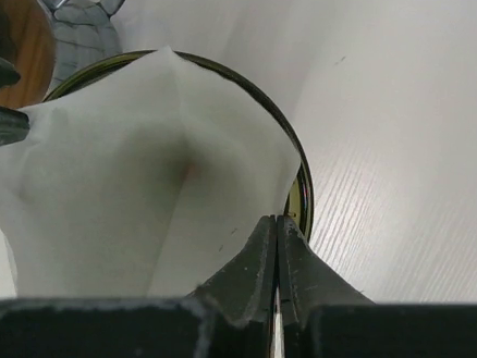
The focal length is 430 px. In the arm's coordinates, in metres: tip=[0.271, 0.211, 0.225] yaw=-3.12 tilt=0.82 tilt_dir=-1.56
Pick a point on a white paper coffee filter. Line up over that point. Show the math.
White paper coffee filter: at (143, 175)
Where the gripper would land: (277, 182)
Error right in the picture ≈ -0.054 m
Error up in the picture ≈ 0.017 m
Picture right, in the arm's axes = (cos(yaw), sin(yaw)) = (cos(-3.12), sin(-3.12)) = (-1.000, -0.022)
Picture up, in the arm's axes = (-sin(yaw), cos(yaw)) = (0.022, -1.000)
Move = error right × picture right + error up × picture up = -0.054 × (-1.000, -0.022) + 0.017 × (0.022, -1.000) = (0.054, -0.016) m
Goal = tip + move = (0.271, 0.211) + (0.054, -0.016) = (0.325, 0.195) m
Length of the move = √(0.054² + (-0.016)²) = 0.056 m
Already lined up (within 0.02 m)? 0.056 ≥ 0.02, so no
